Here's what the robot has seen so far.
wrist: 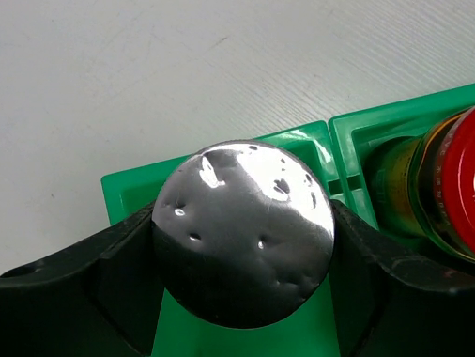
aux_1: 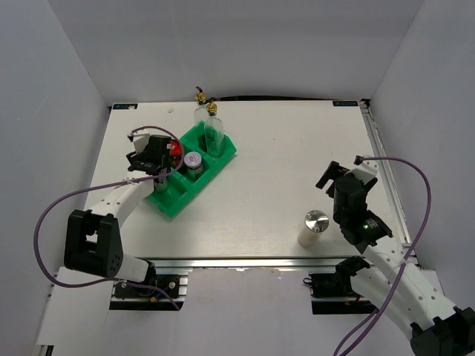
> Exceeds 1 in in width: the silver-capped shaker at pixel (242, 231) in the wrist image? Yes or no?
yes
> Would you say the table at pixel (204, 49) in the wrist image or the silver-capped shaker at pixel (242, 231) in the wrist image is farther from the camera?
It would be the table.
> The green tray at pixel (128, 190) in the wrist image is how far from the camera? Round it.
Close to 7 in.
